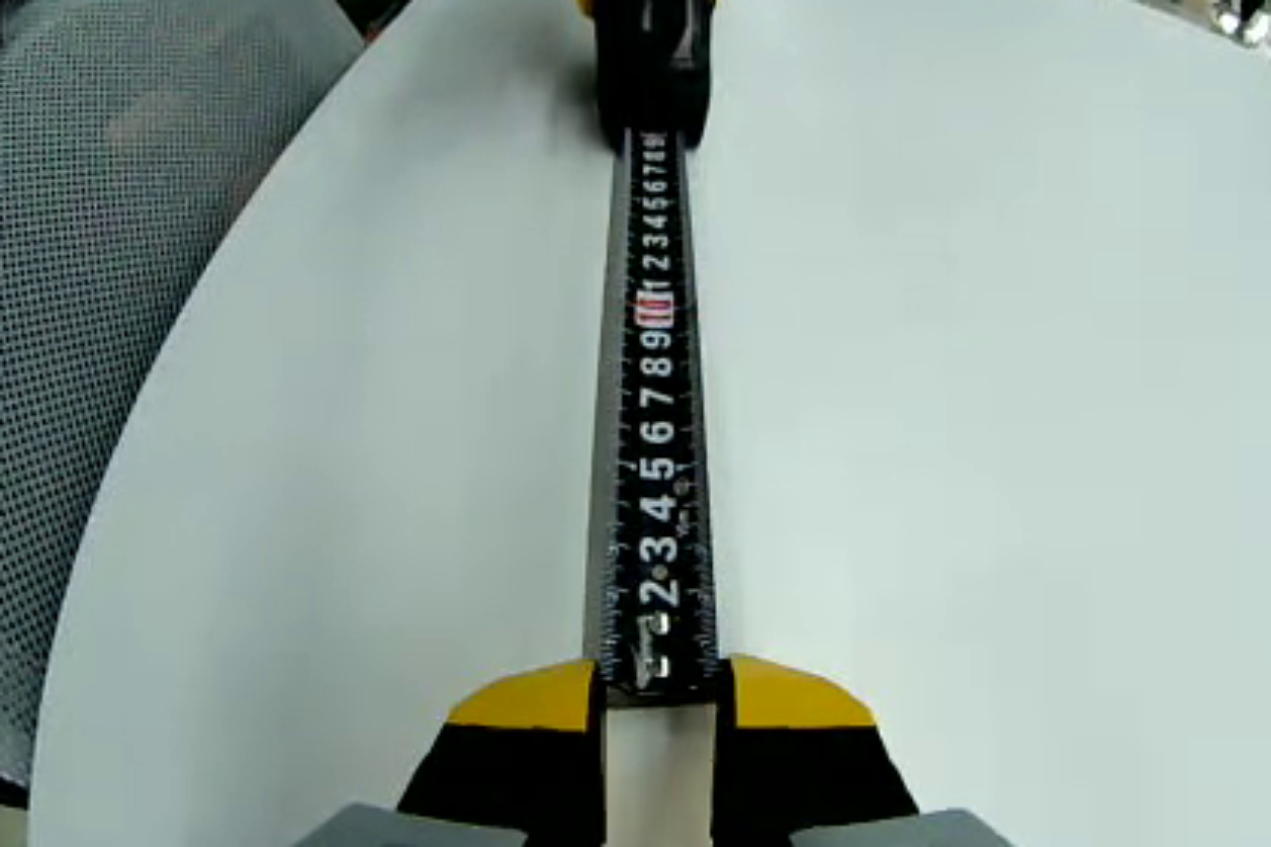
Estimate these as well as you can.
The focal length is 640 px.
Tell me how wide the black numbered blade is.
Approximately 2.4 centimetres.
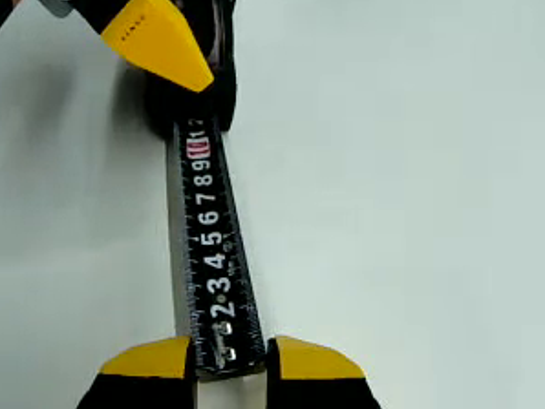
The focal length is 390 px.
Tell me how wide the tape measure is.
Approximately 2.2 centimetres.
